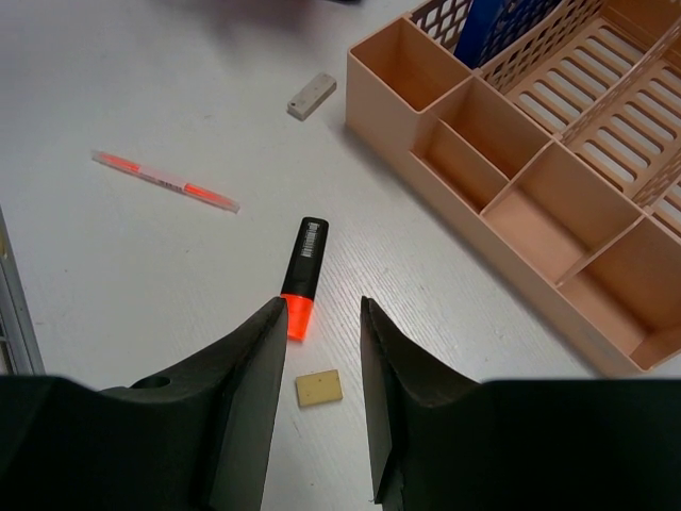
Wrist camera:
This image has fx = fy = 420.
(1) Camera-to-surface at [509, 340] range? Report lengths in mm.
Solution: Seen from the camera, the surface at [509, 340] lies at a depth of 337 mm.
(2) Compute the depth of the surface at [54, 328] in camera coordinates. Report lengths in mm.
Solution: The depth at the surface at [54, 328] is 334 mm.
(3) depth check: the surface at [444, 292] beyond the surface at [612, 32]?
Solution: Nope
